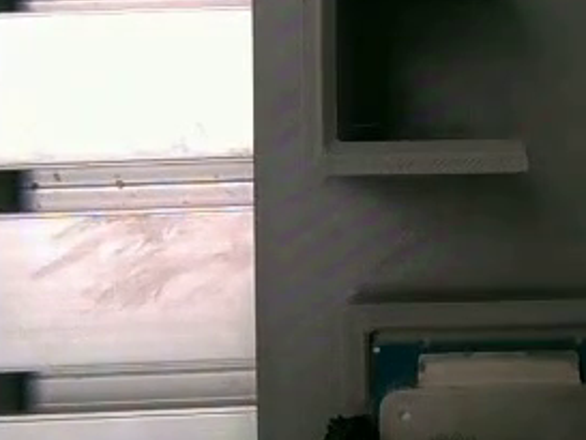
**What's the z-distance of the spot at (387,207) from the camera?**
16.4 cm

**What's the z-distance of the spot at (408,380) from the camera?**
15.3 cm

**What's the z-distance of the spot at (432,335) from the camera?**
15.2 cm

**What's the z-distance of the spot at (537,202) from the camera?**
16.0 cm

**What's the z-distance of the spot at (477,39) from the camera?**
15.9 cm

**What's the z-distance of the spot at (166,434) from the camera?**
18.1 cm

